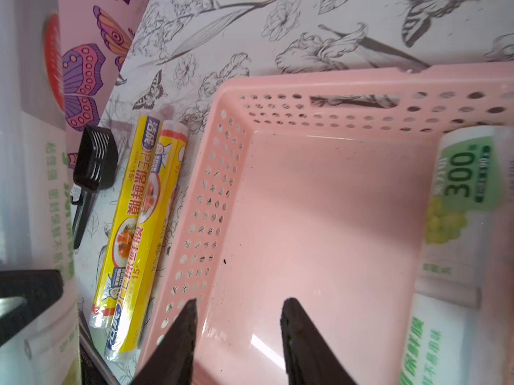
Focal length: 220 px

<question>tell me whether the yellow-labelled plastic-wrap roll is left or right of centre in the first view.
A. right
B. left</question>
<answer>B. left</answer>
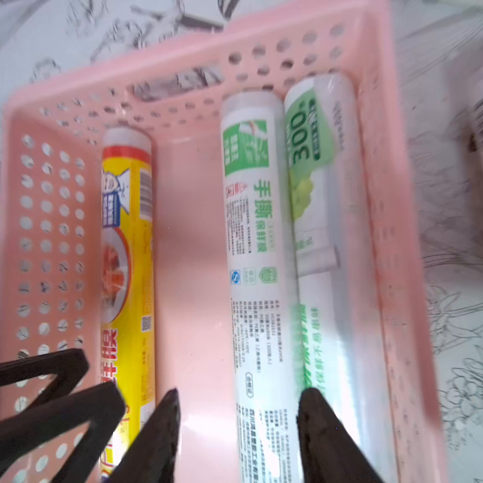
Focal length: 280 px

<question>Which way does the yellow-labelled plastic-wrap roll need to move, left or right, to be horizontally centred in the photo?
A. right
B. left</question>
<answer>A. right</answer>
